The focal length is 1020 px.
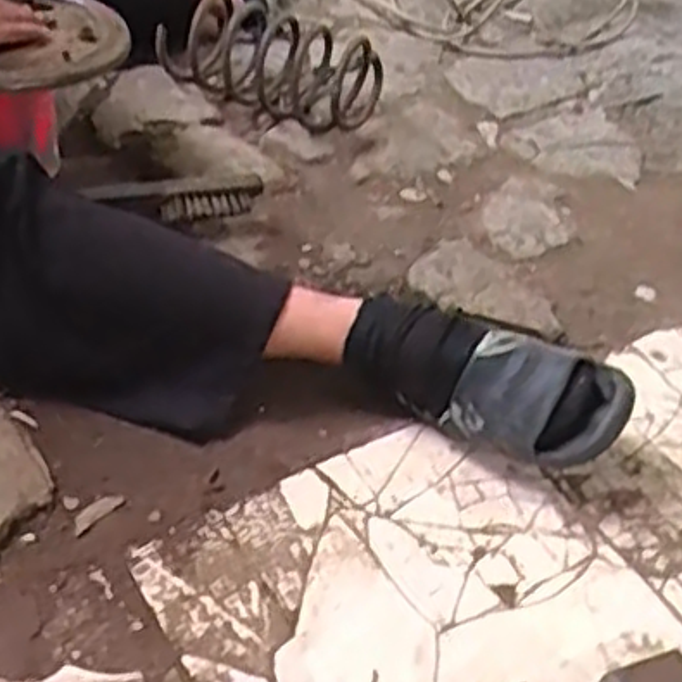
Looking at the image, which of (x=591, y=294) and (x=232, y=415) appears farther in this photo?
(x=591, y=294)

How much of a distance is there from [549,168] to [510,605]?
69.3 cm

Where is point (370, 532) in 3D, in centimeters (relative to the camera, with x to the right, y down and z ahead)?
(2.7, 17.5, 92.6)

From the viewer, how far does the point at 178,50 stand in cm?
141.6

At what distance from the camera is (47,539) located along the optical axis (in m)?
0.880

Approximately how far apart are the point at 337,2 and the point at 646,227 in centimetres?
68.4

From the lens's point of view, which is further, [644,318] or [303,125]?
[303,125]

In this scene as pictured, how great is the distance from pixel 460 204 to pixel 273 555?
0.580m

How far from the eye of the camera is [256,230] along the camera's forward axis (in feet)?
3.945

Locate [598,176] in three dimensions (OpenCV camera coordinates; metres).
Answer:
(0.343, -0.219, 1.381)

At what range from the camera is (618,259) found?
1237 mm

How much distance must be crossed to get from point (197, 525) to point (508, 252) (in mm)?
506

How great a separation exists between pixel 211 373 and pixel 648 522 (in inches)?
17.21

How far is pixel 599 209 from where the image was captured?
132.4 cm

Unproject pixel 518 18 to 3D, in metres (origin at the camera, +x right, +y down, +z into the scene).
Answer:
(0.285, -0.519, 1.663)

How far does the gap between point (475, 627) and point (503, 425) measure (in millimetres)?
191

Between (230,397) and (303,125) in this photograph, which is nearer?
(230,397)

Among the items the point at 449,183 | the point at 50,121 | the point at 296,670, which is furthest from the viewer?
the point at 449,183

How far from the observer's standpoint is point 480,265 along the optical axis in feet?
3.840

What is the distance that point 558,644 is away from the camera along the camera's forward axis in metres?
0.858

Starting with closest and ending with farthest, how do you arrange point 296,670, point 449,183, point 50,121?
1. point 296,670
2. point 50,121
3. point 449,183

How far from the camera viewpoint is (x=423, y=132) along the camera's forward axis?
141.2cm

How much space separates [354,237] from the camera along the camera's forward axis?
1210 mm
